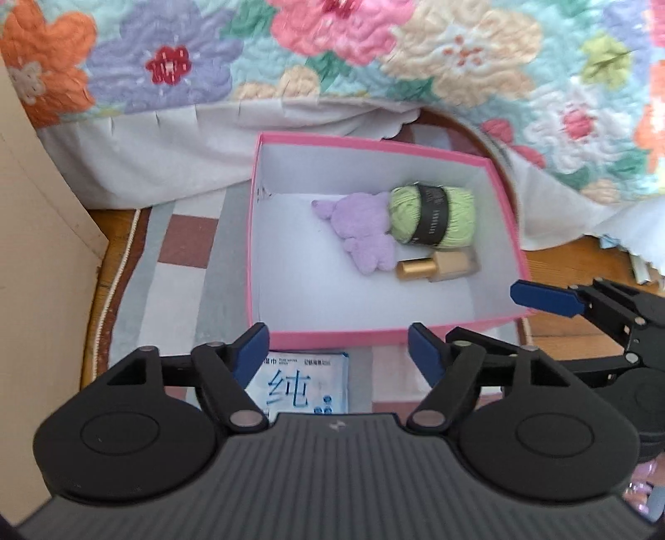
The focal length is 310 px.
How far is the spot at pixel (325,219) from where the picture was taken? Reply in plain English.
The depth of the spot at pixel (325,219) is 38.9 centimetres.
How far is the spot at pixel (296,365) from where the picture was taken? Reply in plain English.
The depth of the spot at pixel (296,365) is 29.8 centimetres.
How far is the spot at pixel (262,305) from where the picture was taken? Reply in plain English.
The depth of the spot at pixel (262,305) is 32.6 centimetres.
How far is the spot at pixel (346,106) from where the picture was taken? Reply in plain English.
The depth of the spot at pixel (346,106) is 36.1 centimetres.
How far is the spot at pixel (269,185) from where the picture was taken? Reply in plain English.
The depth of the spot at pixel (269,185) is 37.4 centimetres.
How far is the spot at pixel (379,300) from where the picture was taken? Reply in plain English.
The depth of the spot at pixel (379,300) is 35.9 centimetres.
